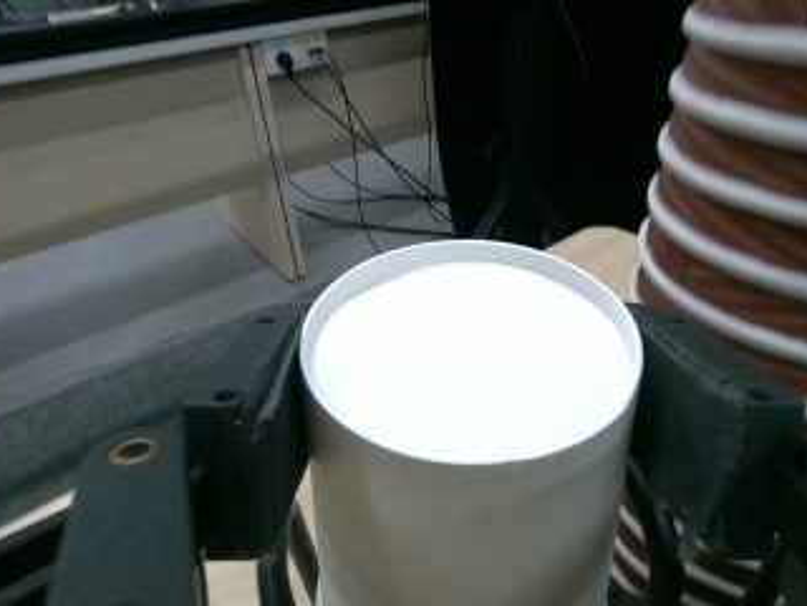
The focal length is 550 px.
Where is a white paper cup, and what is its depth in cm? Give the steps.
Location: (470, 349)
Edges: (308, 422), (631, 422)
Apparent size = 631 - 308 = 323 px
Actual size ~ 4.9 cm
Depth = focal length * actual size / apparent size = 550 * 4.9 / 323 = 8.3 cm
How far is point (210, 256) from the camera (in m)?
1.84
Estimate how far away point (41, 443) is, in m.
1.20
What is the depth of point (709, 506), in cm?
7.5
